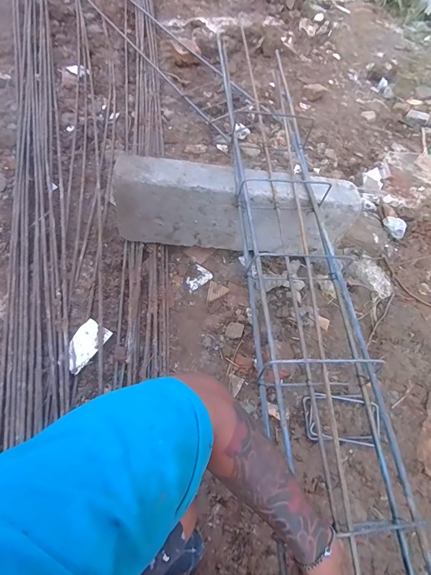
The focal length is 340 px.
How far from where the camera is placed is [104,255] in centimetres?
92.6

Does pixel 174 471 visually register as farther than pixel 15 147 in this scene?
No

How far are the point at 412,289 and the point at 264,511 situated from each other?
85.6 cm

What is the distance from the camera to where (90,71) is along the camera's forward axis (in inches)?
54.34

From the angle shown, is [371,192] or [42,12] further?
[42,12]

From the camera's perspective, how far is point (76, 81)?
1.32 m

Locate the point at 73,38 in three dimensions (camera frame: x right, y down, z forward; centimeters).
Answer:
(-63.4, -111.3, 152.0)

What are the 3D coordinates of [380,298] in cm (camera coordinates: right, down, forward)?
(44.4, 2.8, 91.9)

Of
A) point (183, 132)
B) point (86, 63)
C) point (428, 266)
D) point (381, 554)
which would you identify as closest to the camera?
point (381, 554)

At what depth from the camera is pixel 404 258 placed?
104.2 centimetres

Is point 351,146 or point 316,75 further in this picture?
point 316,75

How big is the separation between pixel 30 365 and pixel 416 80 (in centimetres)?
213.4

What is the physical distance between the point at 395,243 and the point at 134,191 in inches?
31.83

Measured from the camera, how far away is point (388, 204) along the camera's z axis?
1.17m

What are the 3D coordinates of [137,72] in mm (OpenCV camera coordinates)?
(-323, -892, 1415)

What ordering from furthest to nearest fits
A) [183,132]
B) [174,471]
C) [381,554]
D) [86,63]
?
[86,63]
[183,132]
[381,554]
[174,471]

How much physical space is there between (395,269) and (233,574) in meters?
0.86

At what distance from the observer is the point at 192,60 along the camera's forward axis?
4.748ft

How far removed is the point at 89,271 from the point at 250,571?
0.73 metres

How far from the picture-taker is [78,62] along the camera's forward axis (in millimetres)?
1401

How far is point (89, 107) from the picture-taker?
1242 millimetres

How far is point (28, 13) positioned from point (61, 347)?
168.0 centimetres

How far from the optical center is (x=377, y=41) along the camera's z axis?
6.131ft
